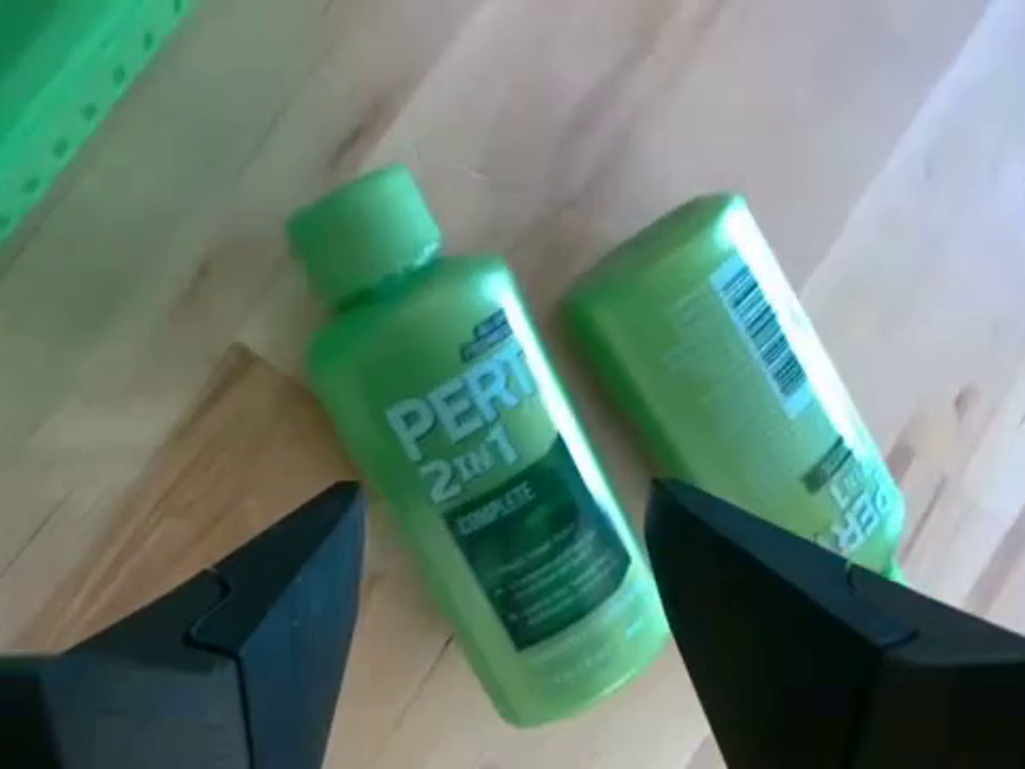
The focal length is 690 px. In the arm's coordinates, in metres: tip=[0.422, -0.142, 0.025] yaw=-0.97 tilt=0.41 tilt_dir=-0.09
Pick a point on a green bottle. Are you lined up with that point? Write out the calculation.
Green bottle: pixel (434, 383)
Where the gripper would land: (512, 498)
Gap right in the picture ≈ -0.013 m
Gap up in the picture ≈ 0.018 m
Picture right, in the arm's axes = (cos(yaw), sin(yaw)) = (cos(-0.97), sin(-0.97)) = (0.565, -0.825)
Picture up, in the arm's axes = (-sin(yaw), cos(yaw)) = (0.825, 0.565)
Move = gap right × picture right + gap up × picture up = -0.013 × (0.565, -0.825) + 0.018 × (0.825, 0.565) = (0.008, 0.021) m
Target = tip + move = (0.422, -0.142) + (0.008, 0.021) = (0.430, -0.121) m
Distance to move = √(0.008² + 0.021²) = 0.022 m
Lined up (within 0.02 m)? 0.022 ≥ 0.02, so no
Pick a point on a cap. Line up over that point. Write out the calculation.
Cap: pixel (364, 236)
Where the gripper would land: (512, 498)
Gap right in the picture ≈ -0.024 m
Gap up in the picture ≈ 0.042 m
Picture right, in the arm's axes = (cos(yaw), sin(yaw)) = (cos(-0.97), sin(-0.97)) = (0.565, -0.825)
Picture up, in the arm's axes = (-sin(yaw), cos(yaw)) = (0.825, 0.565)
Move = gap right × picture right + gap up × picture up = -0.024 × (0.565, -0.825) + 0.042 × (0.825, 0.565) = (0.021, 0.044) m
Target = tip + move = (0.422, -0.142) + (0.021, 0.044) = (0.443, -0.098) m
Distance to move = √(0.021² + 0.044²) = 0.049 m
Already lined up (within 0.02 m)? 0.049 ≥ 0.02, so no
